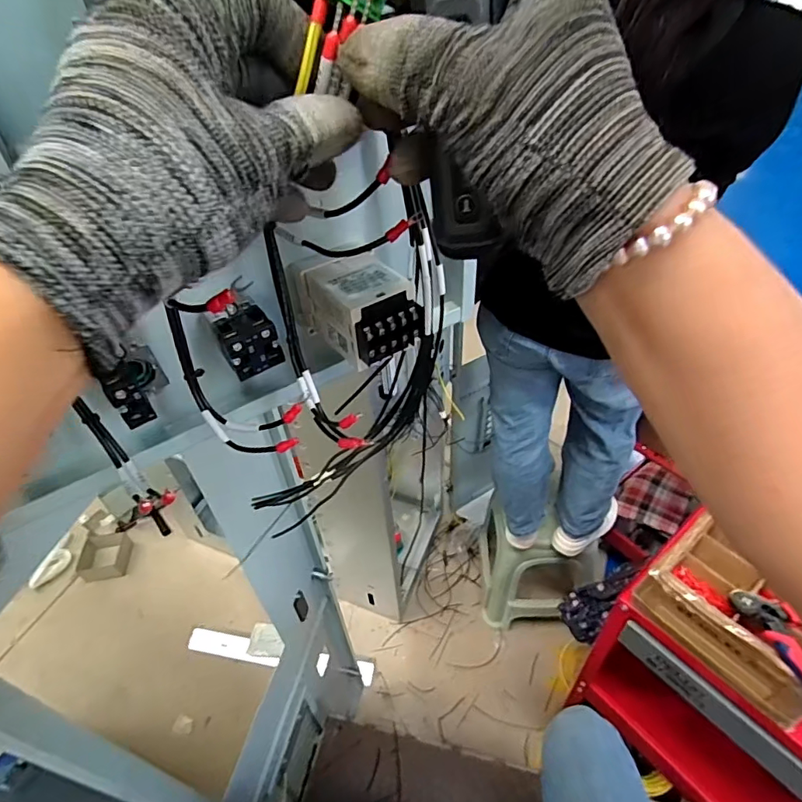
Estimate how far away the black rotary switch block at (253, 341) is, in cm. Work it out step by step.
Edges: (234, 304), (266, 371)
Real span ≈ 4.5 cm
Span in the image = √((266 - 234)² + (371 - 304)²) = 74 px
Focal length ≈ 490 px
Depth = focal length × real span / span in the image = 490 × 4.5 / 74 = 29.8 cm
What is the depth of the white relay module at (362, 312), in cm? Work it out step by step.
Edges: (296, 311), (421, 311)
Real span ≈ 8.0 cm
Span in the image = 421 - 296 = 125 px
Depth = focal length × real span / span in the image = 490 × 8.0 / 125 = 31.4 cm
